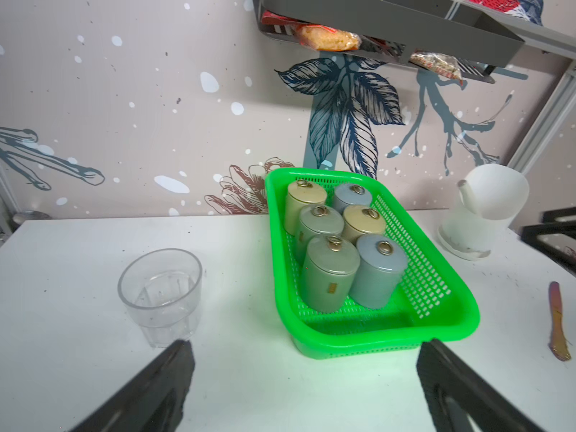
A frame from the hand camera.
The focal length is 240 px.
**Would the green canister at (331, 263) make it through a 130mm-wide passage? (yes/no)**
yes

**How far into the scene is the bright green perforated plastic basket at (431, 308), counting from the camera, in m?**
I'd say 0.364m.

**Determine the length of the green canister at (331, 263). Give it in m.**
0.107m or so.

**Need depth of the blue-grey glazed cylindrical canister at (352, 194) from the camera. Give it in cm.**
About 49.2cm from the camera.

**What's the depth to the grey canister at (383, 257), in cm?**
Looks like 35.8cm.

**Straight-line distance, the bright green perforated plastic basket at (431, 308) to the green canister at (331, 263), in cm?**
About 17.3cm apart.

